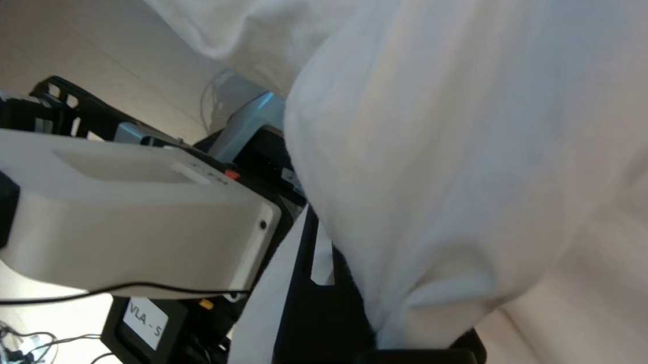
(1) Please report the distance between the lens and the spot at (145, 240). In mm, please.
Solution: 344 millimetres
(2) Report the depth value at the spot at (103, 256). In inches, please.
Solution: 12.5 inches
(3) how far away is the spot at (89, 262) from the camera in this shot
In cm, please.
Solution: 30.9 centimetres
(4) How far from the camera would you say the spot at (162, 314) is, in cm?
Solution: 53.1 centimetres
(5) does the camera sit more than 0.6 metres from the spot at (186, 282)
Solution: no
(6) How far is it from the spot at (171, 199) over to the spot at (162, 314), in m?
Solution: 0.256 metres
